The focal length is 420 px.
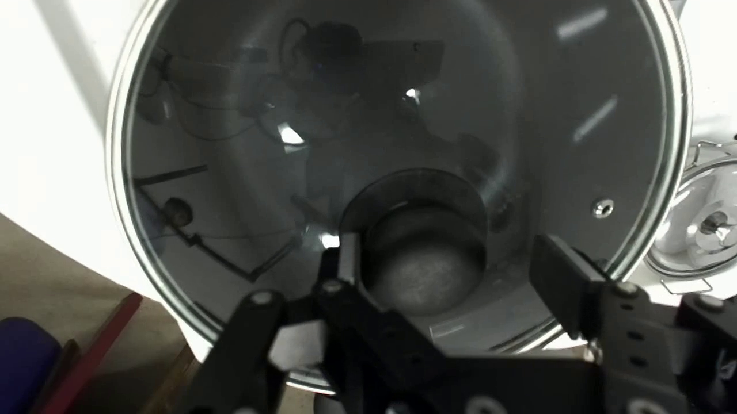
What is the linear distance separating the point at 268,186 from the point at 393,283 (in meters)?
0.16

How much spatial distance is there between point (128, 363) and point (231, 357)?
5.171 feet

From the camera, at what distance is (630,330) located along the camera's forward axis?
96mm

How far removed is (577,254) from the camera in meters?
0.14

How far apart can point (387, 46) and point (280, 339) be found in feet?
0.71

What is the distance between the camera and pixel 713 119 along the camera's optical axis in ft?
0.98

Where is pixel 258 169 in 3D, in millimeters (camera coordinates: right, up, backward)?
(-77, 27, -289)

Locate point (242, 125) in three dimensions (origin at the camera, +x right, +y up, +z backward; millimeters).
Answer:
(-84, 55, -278)

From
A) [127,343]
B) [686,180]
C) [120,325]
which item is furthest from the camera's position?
[127,343]

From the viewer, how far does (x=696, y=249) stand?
0.31 metres

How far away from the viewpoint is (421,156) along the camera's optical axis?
0.30 metres

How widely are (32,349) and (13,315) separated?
12.3 cm

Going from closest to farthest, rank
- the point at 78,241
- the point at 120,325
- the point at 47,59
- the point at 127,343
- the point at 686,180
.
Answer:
the point at 47,59 < the point at 686,180 < the point at 78,241 < the point at 120,325 < the point at 127,343

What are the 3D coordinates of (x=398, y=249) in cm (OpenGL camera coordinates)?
(1.0, -1.5, -15.8)

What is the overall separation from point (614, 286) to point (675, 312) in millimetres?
17

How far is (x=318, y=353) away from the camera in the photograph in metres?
0.12

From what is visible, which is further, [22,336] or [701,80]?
[22,336]

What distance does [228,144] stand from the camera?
0.28m

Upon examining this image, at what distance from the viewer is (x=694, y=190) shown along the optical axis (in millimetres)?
289

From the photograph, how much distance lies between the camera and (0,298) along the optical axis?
1.23m

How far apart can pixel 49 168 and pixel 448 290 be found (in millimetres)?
288

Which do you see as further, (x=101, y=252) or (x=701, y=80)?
(x=101, y=252)
